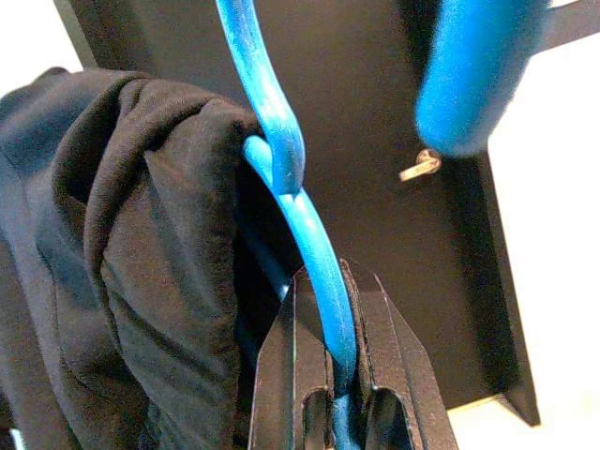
The estimated depth of the surface at [468, 32] from the camera is 3.6 inches.
Of the two, the surface at [129, 217] and the surface at [523, 342], the farther is the surface at [523, 342].
Along the camera's viewing axis, the surface at [116, 201] is 4.5 inches out.
